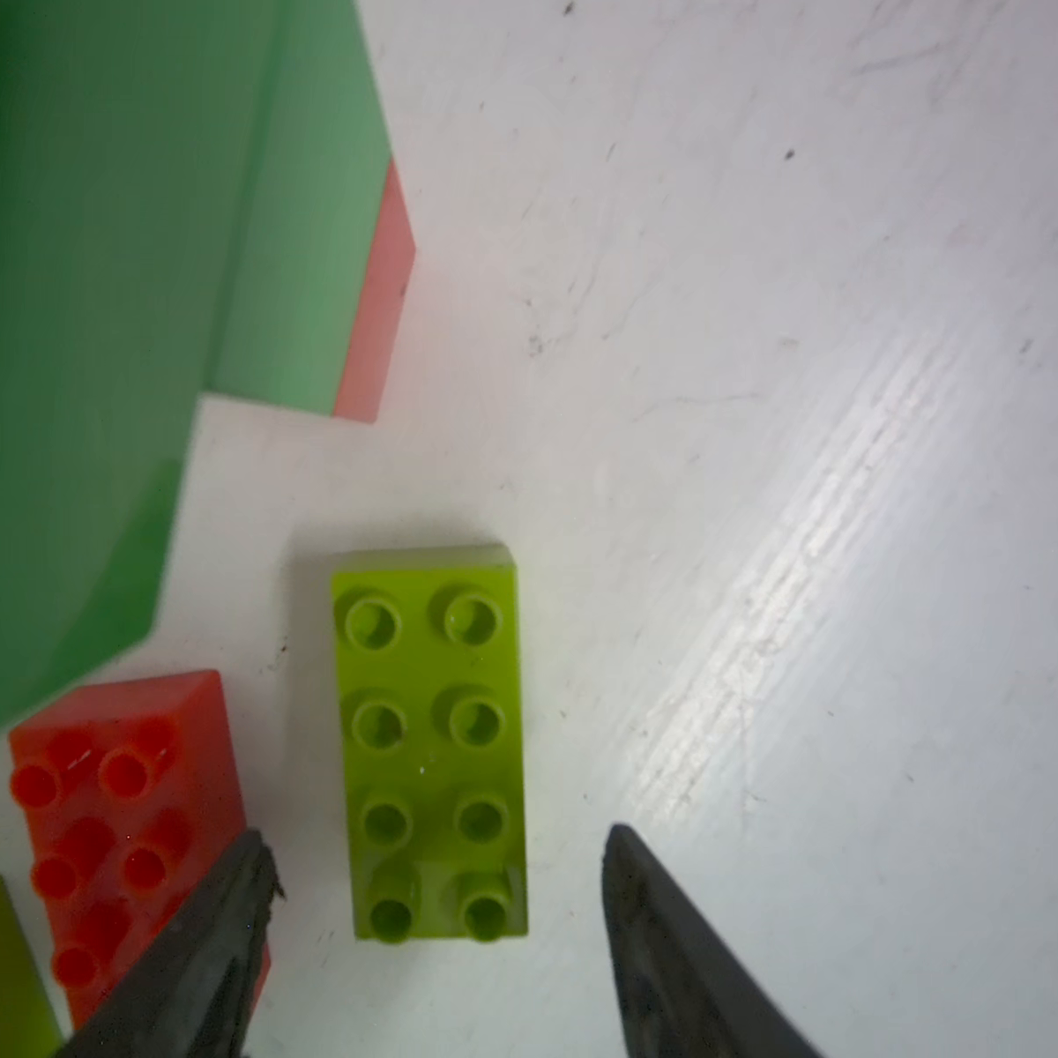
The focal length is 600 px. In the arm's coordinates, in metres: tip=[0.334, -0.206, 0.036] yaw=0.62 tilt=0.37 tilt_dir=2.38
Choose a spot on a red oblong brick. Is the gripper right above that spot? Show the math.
Red oblong brick: pixel (126, 806)
Where the gripper would land: (445, 830)
Offset right in the picture ≈ -0.058 m
Offset up in the picture ≈ 0.001 m
Picture right, in the arm's axes = (cos(yaw), sin(yaw)) = (cos(0.62), sin(0.62)) = (0.814, 0.581)
Picture up, in the arm's axes = (-sin(yaw), cos(yaw)) = (-0.581, 0.814)
Move = offset right × picture right + offset up × picture up = -0.058 × (0.814, 0.581) + 0.001 × (-0.581, 0.814) = (-0.048, -0.033) m
Target = tip + move = (0.334, -0.206) + (-0.048, -0.033) = (0.286, -0.239) m
Distance to move = √((-0.048)² + (-0.033)²) = 0.058 m
Lined up (within 0.02 m)? 0.058 ≥ 0.02, so no
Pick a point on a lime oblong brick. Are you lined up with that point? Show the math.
Lime oblong brick: pixel (430, 742)
Where the gripper would land: (445, 830)
Offset right in the picture ≈ -0.003 m
Offset up in the picture ≈ 0.015 m
Picture right, in the arm's axes = (cos(yaw), sin(yaw)) = (cos(0.62), sin(0.62)) = (0.814, 0.581)
Picture up, in the arm's axes = (-sin(yaw), cos(yaw)) = (-0.581, 0.814)
Move = offset right × picture right + offset up × picture up = -0.003 × (0.814, 0.581) + 0.015 × (-0.581, 0.814) = (-0.011, 0.010) m
Target = tip + move = (0.334, -0.206) + (-0.011, 0.010) = (0.323, -0.196) m
Distance to move = √((-0.011)² + 0.010²) = 0.015 m
Lined up (within 0.02 m)? 0.015 < 0.02, so yes
